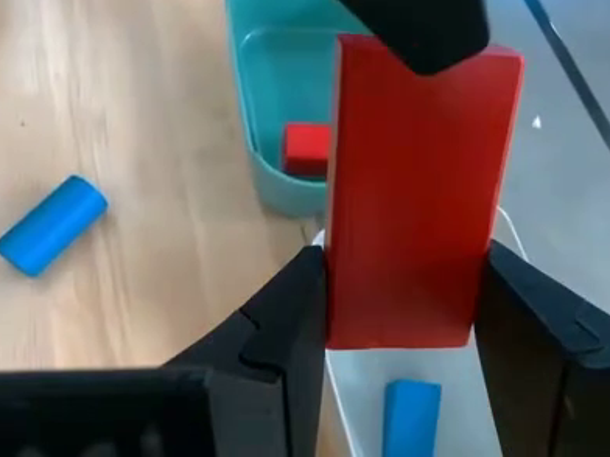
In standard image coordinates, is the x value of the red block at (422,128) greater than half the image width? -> yes
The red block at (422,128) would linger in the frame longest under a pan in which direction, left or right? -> right
